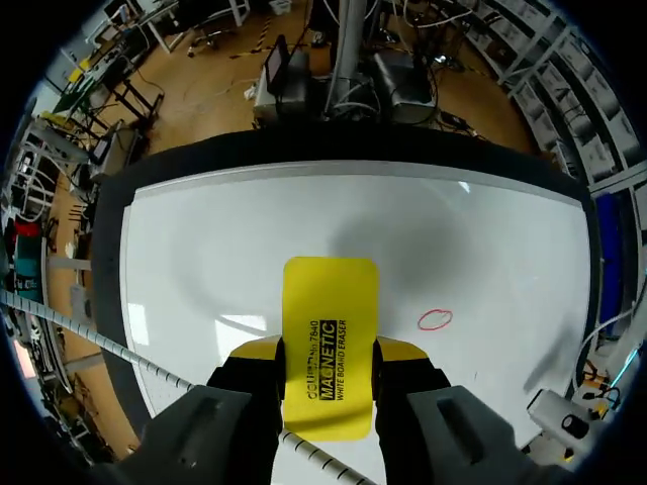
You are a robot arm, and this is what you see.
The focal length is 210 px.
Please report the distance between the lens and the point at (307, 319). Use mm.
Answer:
92 mm
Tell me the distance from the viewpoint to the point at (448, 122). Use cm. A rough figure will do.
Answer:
104 cm
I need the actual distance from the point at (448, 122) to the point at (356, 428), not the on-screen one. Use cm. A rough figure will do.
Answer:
152 cm
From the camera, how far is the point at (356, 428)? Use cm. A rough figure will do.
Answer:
8 cm
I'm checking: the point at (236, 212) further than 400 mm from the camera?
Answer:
No
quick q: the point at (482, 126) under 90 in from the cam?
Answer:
Yes
